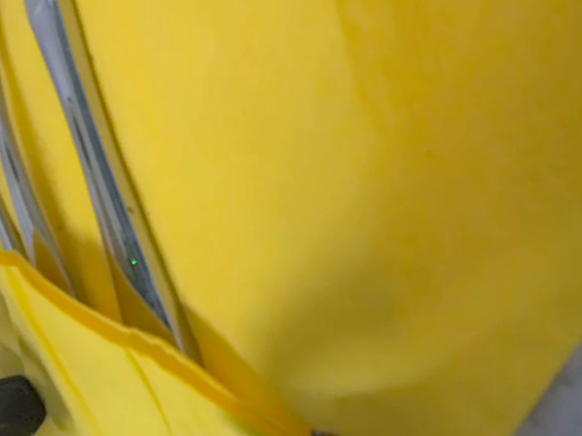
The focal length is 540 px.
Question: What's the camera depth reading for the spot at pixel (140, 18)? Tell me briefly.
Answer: About 4.0 inches.

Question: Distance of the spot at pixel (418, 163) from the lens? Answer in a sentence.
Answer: It's 3.2 inches away.

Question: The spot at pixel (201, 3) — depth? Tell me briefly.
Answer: Estimated at 3.6 inches.

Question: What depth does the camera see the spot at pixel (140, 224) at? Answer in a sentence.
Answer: The camera is 4.5 inches from the spot at pixel (140, 224).

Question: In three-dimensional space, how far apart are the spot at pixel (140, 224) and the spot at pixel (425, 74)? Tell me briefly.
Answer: Straight line: 2.7 inches.

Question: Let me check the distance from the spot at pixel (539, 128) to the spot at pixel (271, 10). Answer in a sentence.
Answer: That's roughly 1.7 inches.

